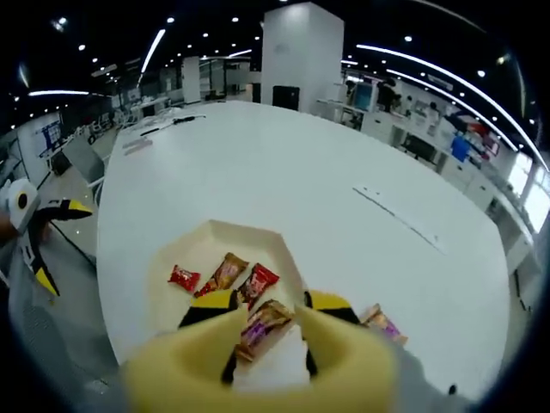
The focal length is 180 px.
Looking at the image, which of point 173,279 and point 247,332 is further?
point 173,279

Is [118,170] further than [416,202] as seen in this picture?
Yes

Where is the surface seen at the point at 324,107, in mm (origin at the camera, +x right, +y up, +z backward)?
(934, 1824, -2696)

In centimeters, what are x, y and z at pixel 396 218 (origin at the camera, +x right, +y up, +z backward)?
(28.4, -1.6, -33.8)

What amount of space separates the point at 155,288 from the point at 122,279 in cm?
9.2

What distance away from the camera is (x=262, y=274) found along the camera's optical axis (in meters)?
0.225

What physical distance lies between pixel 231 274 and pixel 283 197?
0.206 m

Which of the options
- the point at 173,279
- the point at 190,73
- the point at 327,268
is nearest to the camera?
the point at 173,279

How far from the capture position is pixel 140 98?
12.419 ft

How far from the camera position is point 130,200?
1.143 ft

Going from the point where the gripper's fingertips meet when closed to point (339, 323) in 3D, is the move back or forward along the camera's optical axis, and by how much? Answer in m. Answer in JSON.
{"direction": "back", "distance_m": 0.065}

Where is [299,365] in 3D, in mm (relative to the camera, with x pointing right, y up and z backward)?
(32, -174, -149)

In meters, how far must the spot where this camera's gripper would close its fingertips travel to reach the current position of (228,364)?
0.075

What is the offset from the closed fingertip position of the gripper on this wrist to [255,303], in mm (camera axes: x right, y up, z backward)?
(-30, -56, -72)

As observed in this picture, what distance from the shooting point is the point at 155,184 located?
1.315 feet

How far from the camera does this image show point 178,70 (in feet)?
13.030

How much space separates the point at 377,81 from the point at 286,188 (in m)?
5.061

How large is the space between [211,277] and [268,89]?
11.019ft

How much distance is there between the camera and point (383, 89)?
2772 mm

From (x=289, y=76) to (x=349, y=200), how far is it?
287.2 cm

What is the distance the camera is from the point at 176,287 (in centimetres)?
20.7

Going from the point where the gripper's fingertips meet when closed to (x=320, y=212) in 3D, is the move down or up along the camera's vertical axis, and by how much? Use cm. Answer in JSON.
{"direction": "up", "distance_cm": 5.5}

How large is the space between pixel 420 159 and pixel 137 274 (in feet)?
11.511

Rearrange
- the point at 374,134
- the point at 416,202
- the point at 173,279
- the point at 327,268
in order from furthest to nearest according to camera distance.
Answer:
the point at 374,134 > the point at 416,202 > the point at 327,268 > the point at 173,279

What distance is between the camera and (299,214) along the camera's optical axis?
336mm

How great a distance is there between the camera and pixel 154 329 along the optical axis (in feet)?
0.529

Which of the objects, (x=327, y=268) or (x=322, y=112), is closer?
(x=327, y=268)
